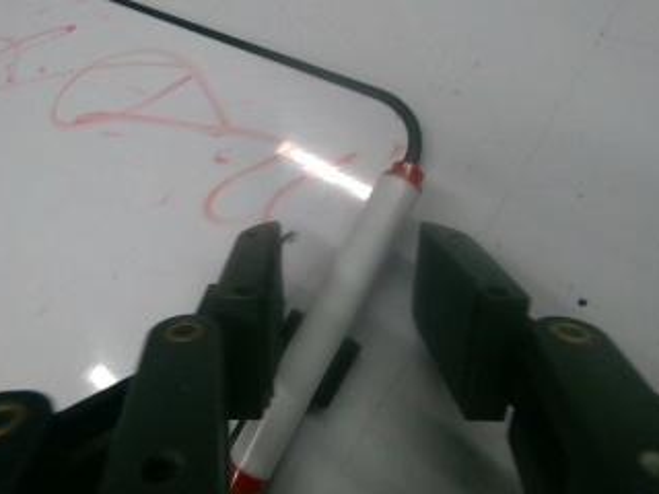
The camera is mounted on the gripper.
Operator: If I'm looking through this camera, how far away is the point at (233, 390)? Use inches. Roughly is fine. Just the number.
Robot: 3
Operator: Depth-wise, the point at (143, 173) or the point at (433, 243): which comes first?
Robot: point at (433, 243)
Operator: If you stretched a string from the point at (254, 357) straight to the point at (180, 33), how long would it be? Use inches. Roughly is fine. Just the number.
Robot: 5
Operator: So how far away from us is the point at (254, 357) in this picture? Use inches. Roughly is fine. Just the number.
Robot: 3
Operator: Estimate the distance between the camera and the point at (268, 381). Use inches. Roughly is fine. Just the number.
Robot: 3
